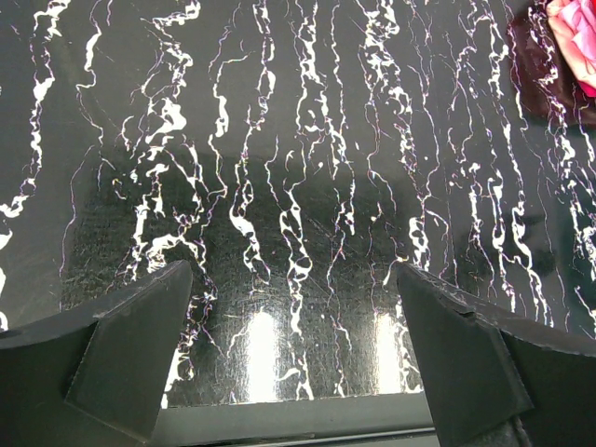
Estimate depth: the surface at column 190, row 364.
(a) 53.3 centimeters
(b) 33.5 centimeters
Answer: (b)
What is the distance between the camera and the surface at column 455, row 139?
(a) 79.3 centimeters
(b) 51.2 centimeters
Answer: (b)
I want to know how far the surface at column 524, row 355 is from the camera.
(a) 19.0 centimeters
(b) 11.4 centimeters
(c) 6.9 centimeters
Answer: (c)
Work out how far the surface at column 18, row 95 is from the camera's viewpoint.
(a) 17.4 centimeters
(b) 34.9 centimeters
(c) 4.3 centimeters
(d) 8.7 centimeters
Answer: (b)
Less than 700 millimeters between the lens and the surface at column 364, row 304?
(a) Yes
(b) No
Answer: (a)
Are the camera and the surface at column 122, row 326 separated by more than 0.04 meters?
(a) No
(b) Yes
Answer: (b)
